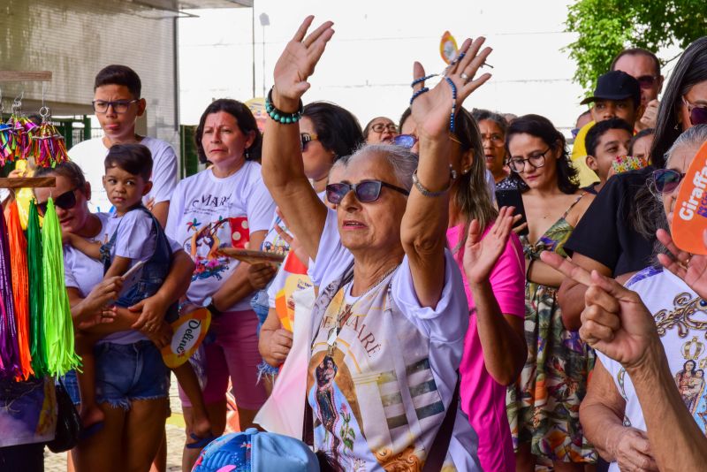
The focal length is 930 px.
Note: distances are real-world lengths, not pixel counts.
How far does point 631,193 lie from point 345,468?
1.06 meters

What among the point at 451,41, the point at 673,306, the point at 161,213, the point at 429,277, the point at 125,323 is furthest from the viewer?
the point at 451,41

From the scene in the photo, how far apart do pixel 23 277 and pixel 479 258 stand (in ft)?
5.49

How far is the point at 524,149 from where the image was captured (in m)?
4.59

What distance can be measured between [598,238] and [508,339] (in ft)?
1.35

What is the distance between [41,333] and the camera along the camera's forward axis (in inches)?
130

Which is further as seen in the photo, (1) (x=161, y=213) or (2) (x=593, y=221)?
(1) (x=161, y=213)

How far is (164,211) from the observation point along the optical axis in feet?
16.8

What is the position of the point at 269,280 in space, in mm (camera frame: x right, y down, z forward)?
(-398, 212, 4426)

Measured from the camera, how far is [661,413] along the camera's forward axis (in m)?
1.58

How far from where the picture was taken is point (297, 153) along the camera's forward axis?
2916 mm

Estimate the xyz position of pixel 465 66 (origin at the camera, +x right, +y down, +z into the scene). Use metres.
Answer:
(0.27, -0.41, 2.24)

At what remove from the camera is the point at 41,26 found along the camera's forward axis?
13.6 meters

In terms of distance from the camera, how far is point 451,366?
7.89 ft

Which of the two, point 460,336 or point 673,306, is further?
point 460,336

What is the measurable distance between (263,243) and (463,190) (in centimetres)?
132

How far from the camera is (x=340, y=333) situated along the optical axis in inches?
96.6

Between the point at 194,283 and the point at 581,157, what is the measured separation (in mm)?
2693

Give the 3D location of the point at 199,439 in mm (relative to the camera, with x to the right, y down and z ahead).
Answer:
(-760, 1004, 4582)

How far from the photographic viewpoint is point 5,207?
3.43 metres

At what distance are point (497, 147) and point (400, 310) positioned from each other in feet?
9.73

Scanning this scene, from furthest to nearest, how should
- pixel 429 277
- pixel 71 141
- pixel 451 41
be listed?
pixel 451 41, pixel 71 141, pixel 429 277

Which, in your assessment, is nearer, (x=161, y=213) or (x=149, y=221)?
(x=149, y=221)
